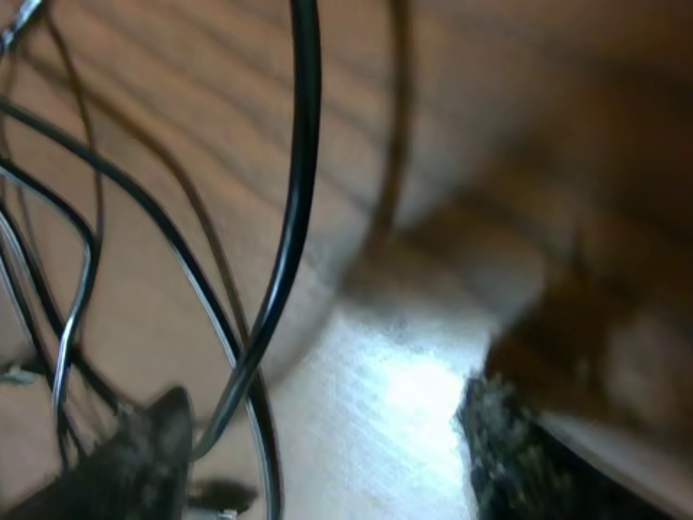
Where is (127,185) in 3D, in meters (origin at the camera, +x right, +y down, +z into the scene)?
(-0.069, -0.023, 0.142)

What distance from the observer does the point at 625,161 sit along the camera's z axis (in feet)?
0.25

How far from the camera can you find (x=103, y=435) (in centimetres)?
20.5

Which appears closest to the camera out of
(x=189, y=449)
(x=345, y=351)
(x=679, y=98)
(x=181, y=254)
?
(x=679, y=98)

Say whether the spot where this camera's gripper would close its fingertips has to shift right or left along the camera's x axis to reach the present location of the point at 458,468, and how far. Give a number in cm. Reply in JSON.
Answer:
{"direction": "right", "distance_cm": 2.6}

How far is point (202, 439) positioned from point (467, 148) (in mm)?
132

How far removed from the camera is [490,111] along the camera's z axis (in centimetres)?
8.4

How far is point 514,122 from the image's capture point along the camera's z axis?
8.3 centimetres

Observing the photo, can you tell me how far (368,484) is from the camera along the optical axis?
0.13m

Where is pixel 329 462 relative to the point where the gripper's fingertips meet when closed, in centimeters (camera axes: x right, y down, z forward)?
(0.2, 2.3, 3.8)

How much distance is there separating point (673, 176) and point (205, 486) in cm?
17.1

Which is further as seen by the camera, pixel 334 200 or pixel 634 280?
pixel 334 200

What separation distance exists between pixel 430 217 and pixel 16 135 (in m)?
0.16

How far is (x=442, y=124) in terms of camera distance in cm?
8.9

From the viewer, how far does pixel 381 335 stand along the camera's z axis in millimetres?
111

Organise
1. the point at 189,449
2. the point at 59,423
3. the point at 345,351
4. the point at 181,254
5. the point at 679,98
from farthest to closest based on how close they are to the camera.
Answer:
the point at 59,423 > the point at 181,254 > the point at 345,351 > the point at 189,449 > the point at 679,98

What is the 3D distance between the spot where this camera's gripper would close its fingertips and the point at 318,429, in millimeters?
39

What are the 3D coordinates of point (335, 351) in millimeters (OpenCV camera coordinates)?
(-3, 23, 119)

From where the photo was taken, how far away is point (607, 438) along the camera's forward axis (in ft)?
0.30

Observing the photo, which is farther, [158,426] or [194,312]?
[194,312]

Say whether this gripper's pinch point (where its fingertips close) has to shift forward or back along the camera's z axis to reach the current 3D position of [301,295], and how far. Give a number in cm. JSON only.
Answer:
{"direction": "forward", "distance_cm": 2.5}

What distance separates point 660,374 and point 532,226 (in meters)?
0.03

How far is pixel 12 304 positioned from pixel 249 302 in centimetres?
15.9

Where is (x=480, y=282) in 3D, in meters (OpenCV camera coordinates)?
(0.026, 0.004, 0.095)

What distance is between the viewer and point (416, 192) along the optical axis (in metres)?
0.10

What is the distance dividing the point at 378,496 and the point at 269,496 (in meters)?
0.04

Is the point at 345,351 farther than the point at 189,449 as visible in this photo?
Yes
